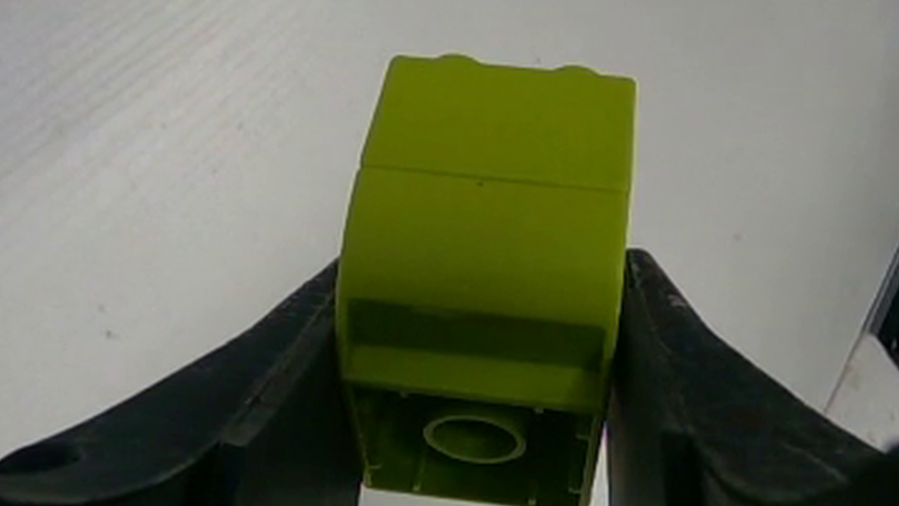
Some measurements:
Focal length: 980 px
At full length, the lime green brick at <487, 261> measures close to 57 mm.
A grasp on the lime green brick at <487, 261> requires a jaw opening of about 31 mm.
